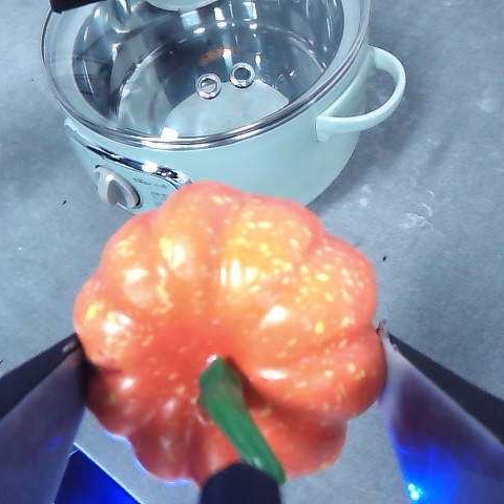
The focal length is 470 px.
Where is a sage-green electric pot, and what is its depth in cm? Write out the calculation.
Position in the image: (234, 158)
Edges: (60, 106), (398, 106)
Span in pixels = 398 - 60 = 338 px
True span ~ 23.3 cm
Depth = focal length * true span / span in pixels = 470 * 23.3 / 338 = 32.4 cm
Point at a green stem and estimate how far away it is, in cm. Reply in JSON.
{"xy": [234, 419], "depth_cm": 8.6}
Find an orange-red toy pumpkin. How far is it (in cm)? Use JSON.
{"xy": [230, 352], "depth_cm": 10.1}
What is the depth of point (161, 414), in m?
0.085
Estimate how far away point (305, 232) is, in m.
0.104
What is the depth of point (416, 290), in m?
0.374
